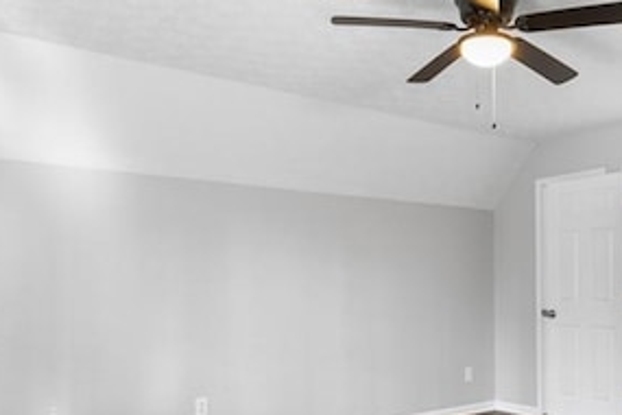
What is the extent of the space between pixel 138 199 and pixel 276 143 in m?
0.99

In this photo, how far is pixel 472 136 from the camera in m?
5.19

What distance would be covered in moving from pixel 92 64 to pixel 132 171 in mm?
816

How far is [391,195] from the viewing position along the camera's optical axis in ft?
17.8

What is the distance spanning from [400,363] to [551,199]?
1.98 metres

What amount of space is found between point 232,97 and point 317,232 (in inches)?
51.6

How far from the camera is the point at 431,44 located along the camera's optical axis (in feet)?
11.1

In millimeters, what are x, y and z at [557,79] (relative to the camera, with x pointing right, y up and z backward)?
(1146, 593, -2818)

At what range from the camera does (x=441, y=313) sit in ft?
18.2

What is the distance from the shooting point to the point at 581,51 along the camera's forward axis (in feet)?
11.0

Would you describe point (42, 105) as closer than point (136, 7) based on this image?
No

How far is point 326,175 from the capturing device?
5058 mm

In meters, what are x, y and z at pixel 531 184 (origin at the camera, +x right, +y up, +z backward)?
(2.04, 0.22, -5.55)

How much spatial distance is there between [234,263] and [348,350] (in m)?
1.17

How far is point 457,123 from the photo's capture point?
4.93m

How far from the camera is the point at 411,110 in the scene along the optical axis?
4.62 m

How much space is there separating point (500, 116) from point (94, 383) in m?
3.39

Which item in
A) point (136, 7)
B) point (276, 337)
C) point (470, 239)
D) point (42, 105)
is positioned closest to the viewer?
point (136, 7)

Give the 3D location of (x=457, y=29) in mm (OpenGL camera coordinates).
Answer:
(604, 711, -2564)

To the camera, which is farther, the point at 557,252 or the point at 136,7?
the point at 557,252

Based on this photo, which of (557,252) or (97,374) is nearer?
(97,374)

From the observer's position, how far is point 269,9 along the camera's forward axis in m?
3.16

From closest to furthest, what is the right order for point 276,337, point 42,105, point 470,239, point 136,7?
point 136,7, point 42,105, point 276,337, point 470,239
